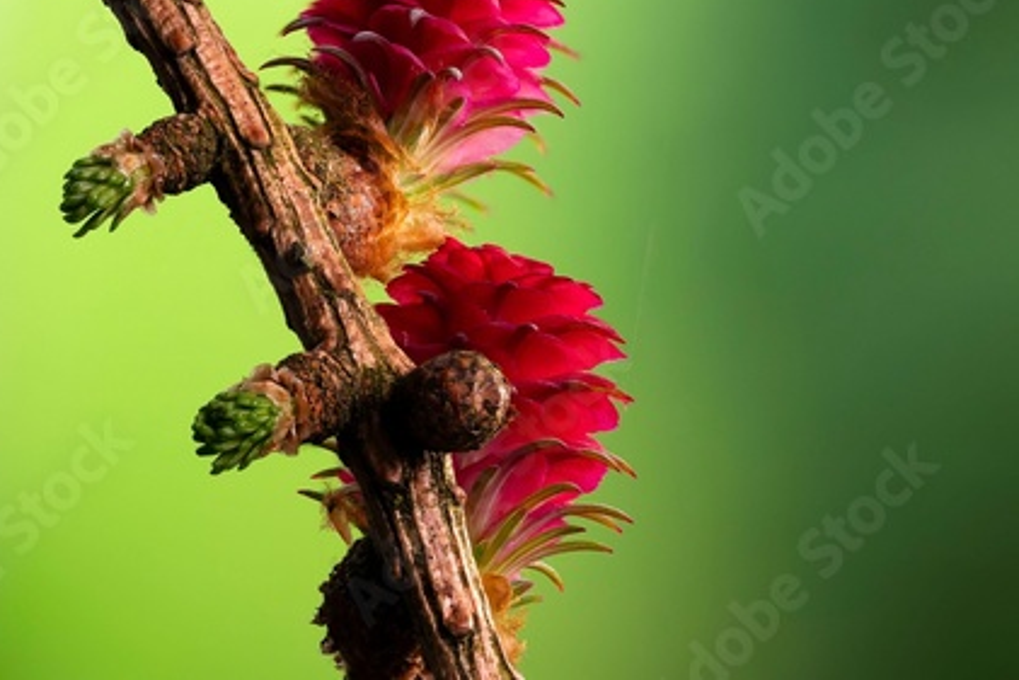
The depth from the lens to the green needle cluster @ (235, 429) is 9 cm.
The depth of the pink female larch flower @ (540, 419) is 10 cm.
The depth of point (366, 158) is 10 cm.
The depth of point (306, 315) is 9 cm.
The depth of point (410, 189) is 10 cm.
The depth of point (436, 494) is 9 cm.
